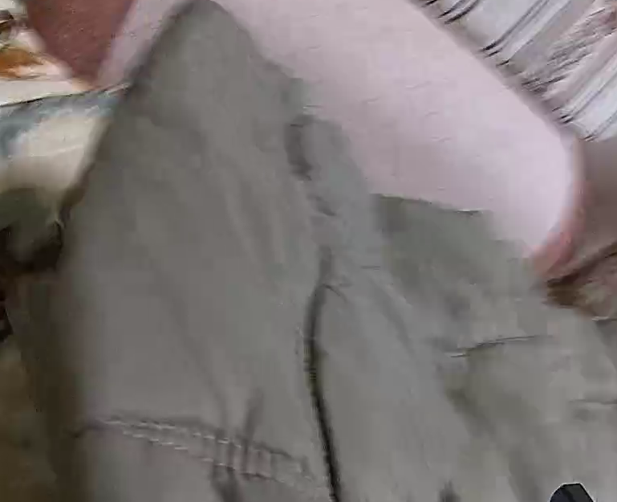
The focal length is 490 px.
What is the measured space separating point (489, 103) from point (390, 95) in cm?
15.4

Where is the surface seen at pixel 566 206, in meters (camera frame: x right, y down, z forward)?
(0.386, -0.083, 0.683)

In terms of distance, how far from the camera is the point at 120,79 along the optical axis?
40.6 cm

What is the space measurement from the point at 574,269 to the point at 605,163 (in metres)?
0.228

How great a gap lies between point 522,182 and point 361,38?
1.006 ft

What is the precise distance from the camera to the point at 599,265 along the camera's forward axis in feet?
2.409

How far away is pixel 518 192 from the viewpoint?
0.620 meters

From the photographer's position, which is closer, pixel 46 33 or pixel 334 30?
pixel 46 33

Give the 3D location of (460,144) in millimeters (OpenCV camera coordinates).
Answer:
(171, -130, 552)

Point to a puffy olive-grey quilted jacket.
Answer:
[249, 302]

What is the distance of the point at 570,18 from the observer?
527mm

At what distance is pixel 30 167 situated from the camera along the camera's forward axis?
0.908ft

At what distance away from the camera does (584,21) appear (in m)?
0.534

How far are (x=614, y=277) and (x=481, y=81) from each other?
418 millimetres

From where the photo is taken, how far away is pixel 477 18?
51.2 cm

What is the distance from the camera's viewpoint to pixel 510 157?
0.595m

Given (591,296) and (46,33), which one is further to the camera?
(591,296)

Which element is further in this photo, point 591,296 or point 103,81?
point 591,296
